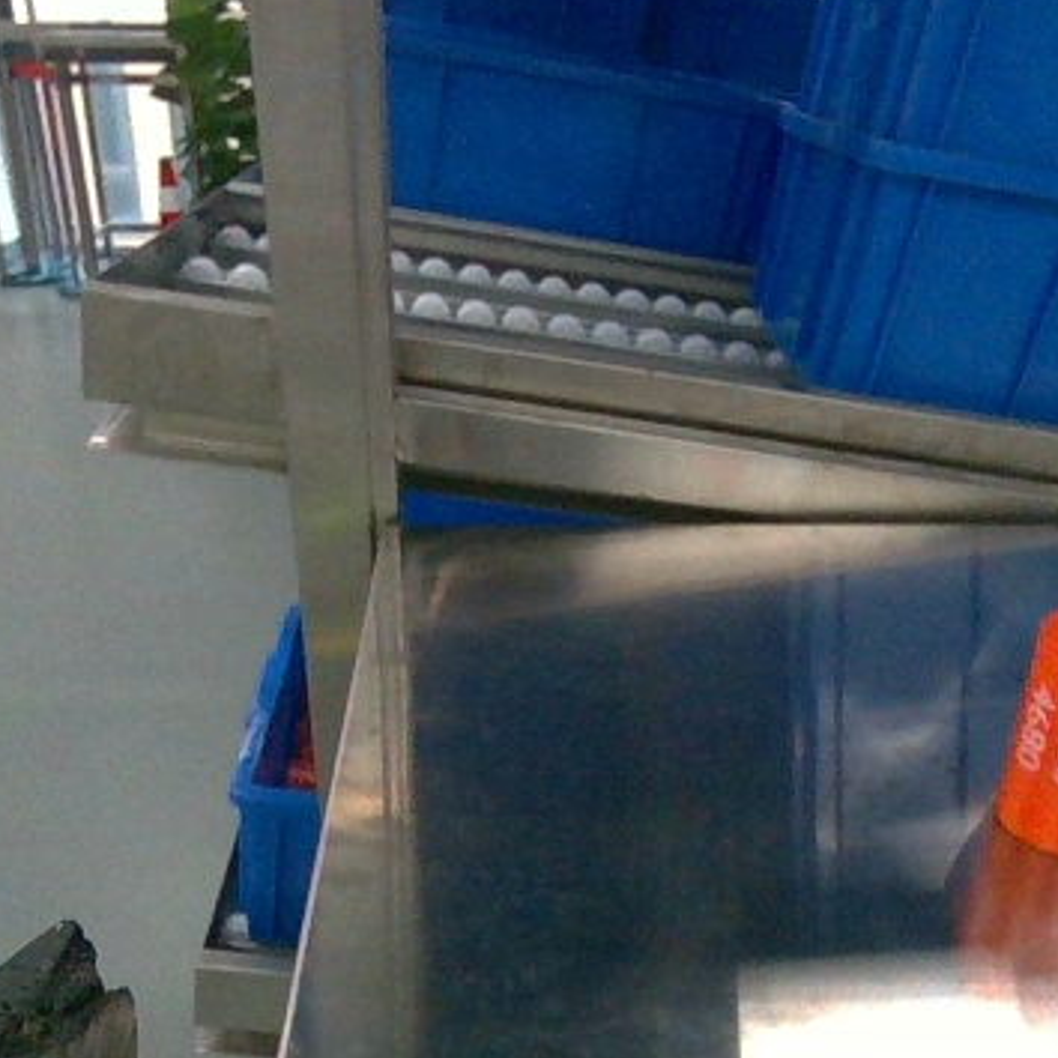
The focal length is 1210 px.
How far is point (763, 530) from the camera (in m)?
0.733
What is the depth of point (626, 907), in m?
0.427
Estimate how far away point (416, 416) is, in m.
0.720
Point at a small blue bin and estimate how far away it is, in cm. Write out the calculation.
Location: (545, 115)
Endpoints: (553, 232), (587, 62)
Size in the image = sqrt((587 - 553)^2 + (232 - 62)^2) = 173 px
Physical size: about 15.8 cm
Depth = focal length * physical size / size in the image = 1210 * 15.8 / 173 = 110.5 cm
